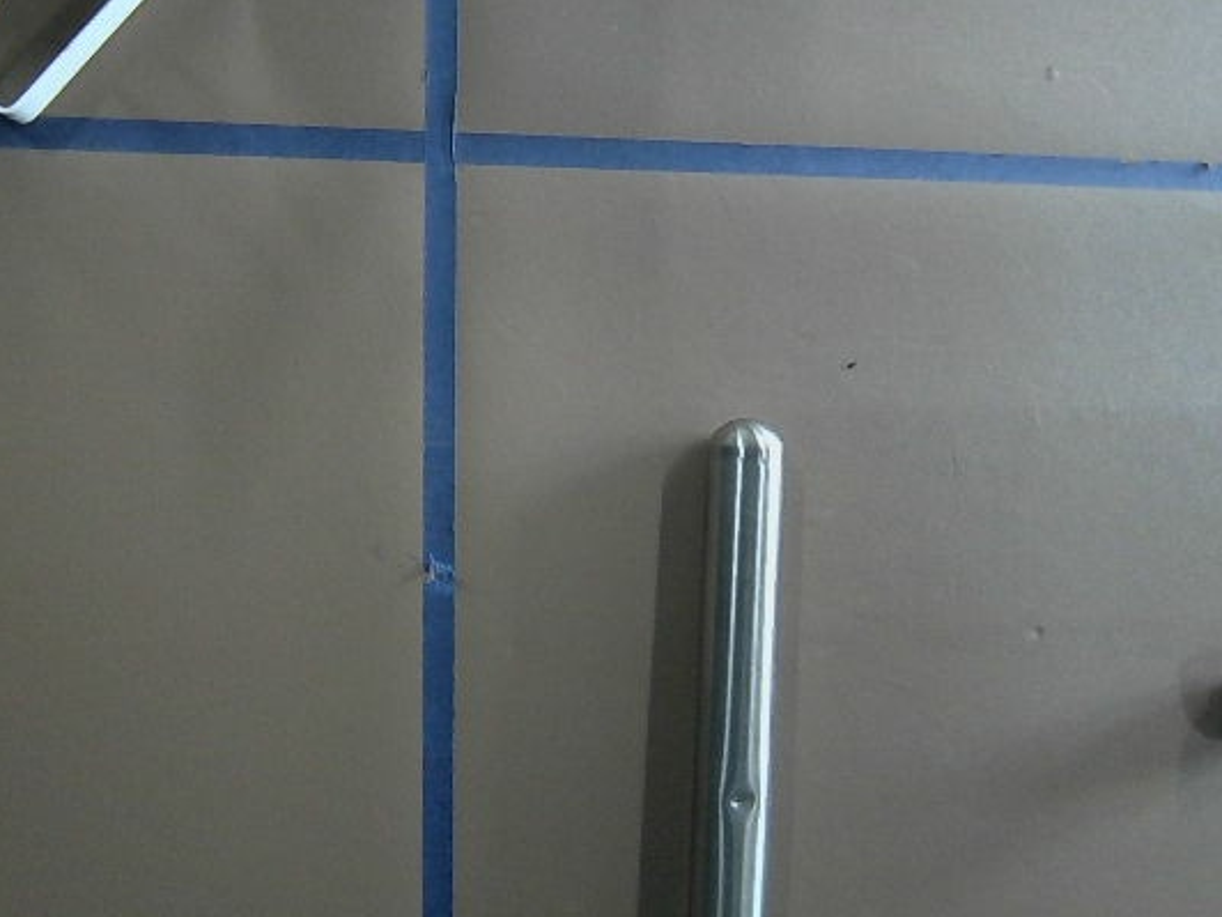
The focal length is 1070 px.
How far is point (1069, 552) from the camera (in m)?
0.369
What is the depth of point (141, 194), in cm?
32.1
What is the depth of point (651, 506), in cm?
34.8
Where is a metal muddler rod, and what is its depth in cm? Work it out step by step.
Position in the image: (743, 522)
Opposite edges: (709, 686), (773, 688)
Span in the image = sqrt((773 - 709)^2 + (688 - 686)^2) = 64 px
Physical span ≈ 2.1 cm
Depth = focal length * physical span / span in the image = 1070 * 2.1 / 64 = 35.1 cm
